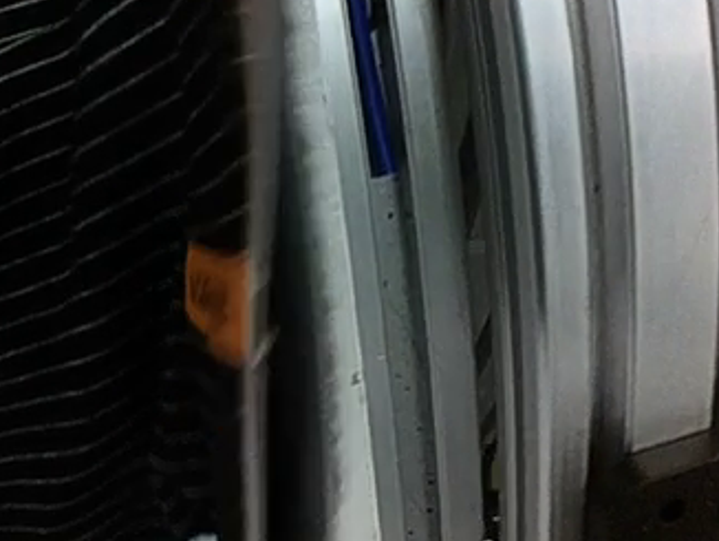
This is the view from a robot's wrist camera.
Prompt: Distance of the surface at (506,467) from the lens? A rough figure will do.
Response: 160 millimetres

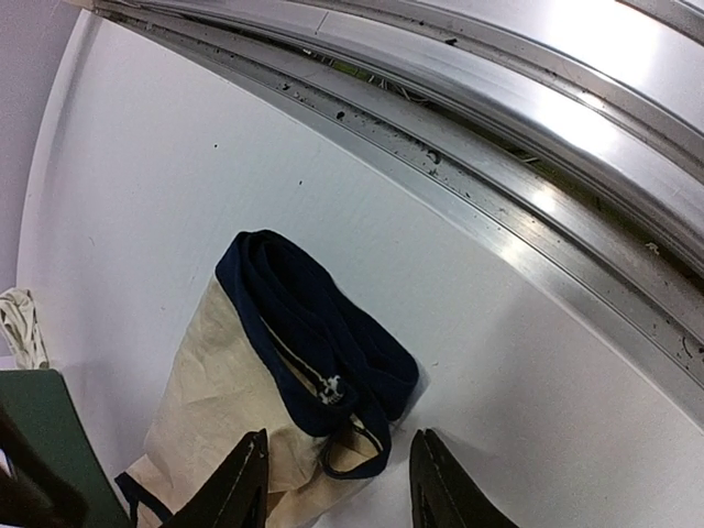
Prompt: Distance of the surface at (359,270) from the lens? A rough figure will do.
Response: 108 millimetres

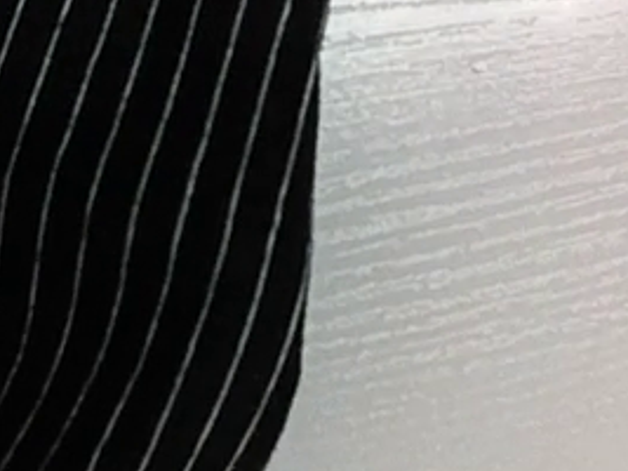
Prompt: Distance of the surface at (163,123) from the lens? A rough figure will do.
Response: 96 millimetres

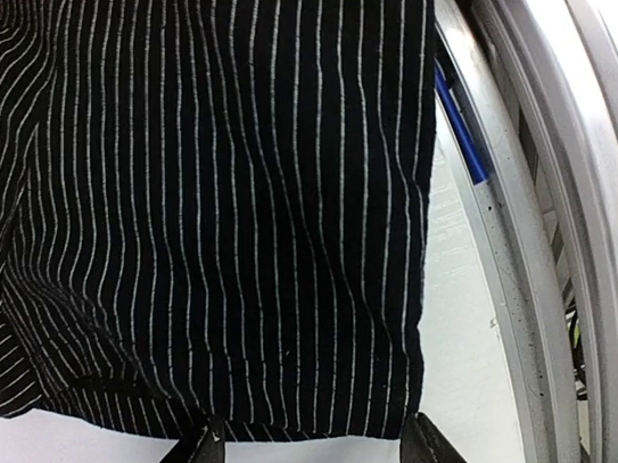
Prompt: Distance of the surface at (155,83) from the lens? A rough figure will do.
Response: 91 millimetres

